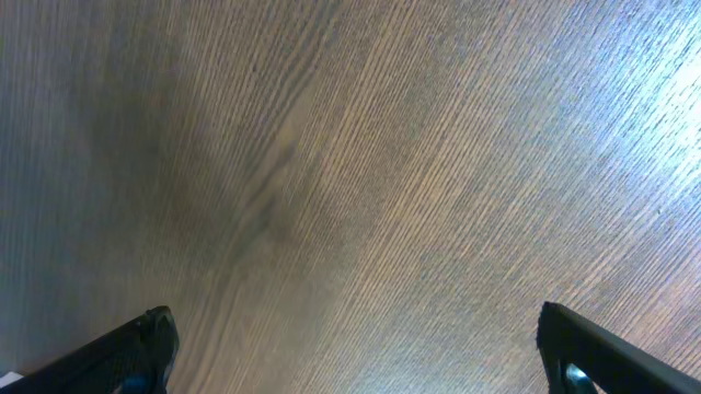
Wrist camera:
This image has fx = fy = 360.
I'd like to know the distance between point (437, 91) and point (535, 251). I need it in centimeters.
~10.4 cm
I'd like to know the distance between point (325, 180) and point (295, 238). I need it in centimeters.
~4.5 cm
I'd like to know the distance between point (687, 227) and point (287, 54). I need it in centimeters.
~22.6 cm
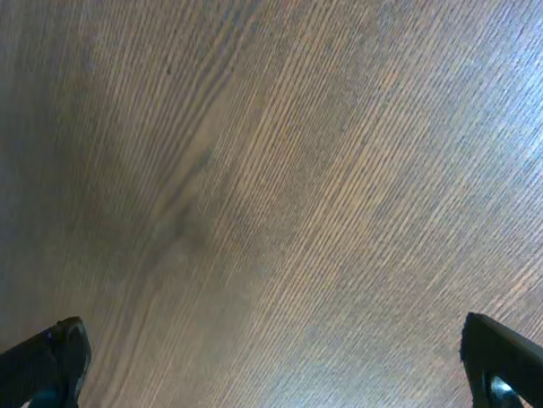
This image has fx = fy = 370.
I'd like to know the distance between point (118, 175) and point (140, 207). I need it in centimeters.
~2.5 cm
I'd like to know the distance between point (396, 149) and point (139, 151). I need it in centimeters.
~14.7 cm
I'd like to know the distance between point (94, 65) and point (498, 149). I need it in centimeters.
~22.2 cm
